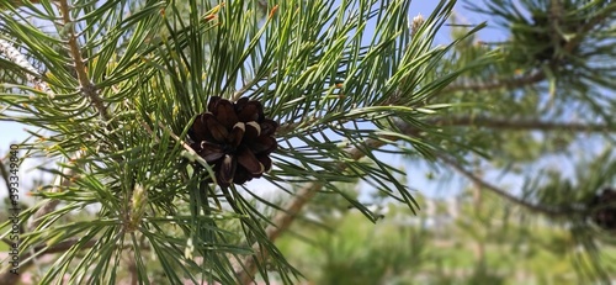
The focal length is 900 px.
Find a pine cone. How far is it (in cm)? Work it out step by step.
Location: (234, 140)
Edges: (210, 99), (258, 177)
Apparent size = sqrt((258 - 210)^2 + (177 - 99)^2) = 92 px
True size: about 5.0 cm
Distance = focal length * true size / apparent size = 900 * 5.0 / 92 = 48.9 cm
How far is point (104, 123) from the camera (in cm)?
50.3
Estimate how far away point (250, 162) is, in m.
0.49
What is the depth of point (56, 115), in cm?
49.9
